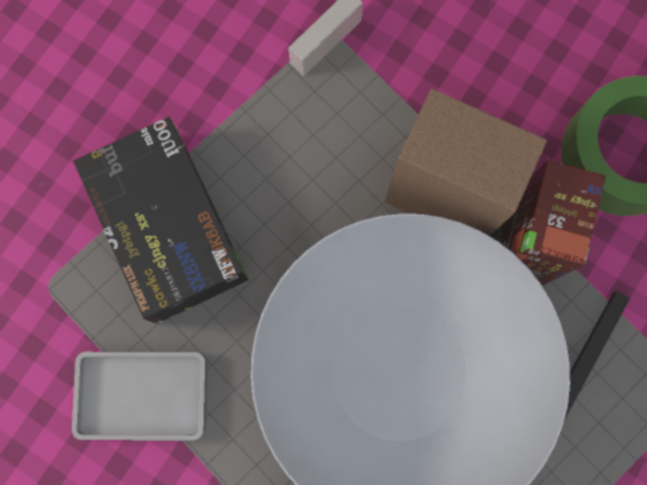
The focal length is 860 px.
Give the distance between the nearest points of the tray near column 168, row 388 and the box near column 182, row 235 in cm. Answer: 2.5 cm
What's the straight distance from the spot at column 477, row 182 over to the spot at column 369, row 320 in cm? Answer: 17.9 cm
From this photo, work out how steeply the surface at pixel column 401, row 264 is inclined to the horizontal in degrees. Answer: 43°
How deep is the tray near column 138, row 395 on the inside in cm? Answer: 1.3 cm
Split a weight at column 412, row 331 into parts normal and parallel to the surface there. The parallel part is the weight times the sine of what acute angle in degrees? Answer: 0°
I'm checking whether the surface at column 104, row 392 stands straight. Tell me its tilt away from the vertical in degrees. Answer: 90°
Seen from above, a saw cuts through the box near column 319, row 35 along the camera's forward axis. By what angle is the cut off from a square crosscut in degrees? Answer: 45°
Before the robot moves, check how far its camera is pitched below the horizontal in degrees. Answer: 80°
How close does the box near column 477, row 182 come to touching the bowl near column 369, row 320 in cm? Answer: 1.3 cm
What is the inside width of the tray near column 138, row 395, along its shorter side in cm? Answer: 6.4 cm
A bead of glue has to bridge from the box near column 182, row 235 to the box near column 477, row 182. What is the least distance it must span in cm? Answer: 13.6 cm
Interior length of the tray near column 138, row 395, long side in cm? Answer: 10.0 cm
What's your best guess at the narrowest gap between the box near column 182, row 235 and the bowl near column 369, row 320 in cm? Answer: 4.1 cm
